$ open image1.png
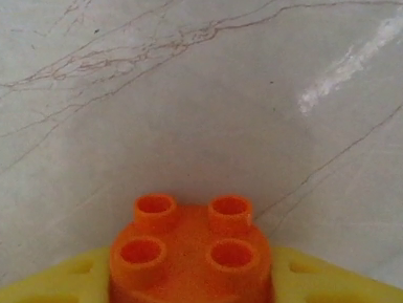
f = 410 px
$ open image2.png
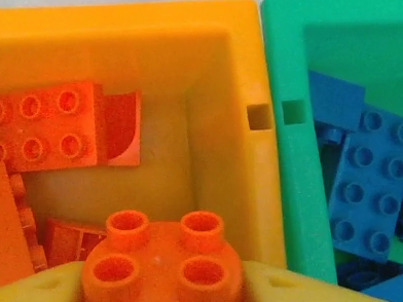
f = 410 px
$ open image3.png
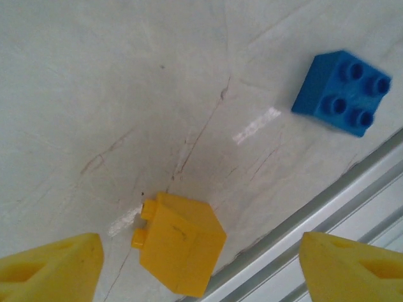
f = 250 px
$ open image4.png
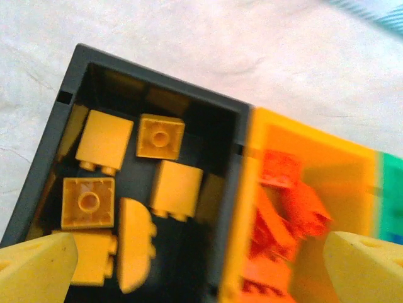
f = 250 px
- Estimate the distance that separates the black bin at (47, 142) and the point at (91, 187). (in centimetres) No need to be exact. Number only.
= 5
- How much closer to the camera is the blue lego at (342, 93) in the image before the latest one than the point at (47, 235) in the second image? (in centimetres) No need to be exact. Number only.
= 4
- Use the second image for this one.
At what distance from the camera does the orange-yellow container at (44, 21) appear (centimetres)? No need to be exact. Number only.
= 10
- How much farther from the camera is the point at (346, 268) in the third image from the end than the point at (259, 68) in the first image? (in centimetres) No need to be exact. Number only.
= 10
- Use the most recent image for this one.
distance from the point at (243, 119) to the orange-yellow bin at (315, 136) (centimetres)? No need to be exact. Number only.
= 6
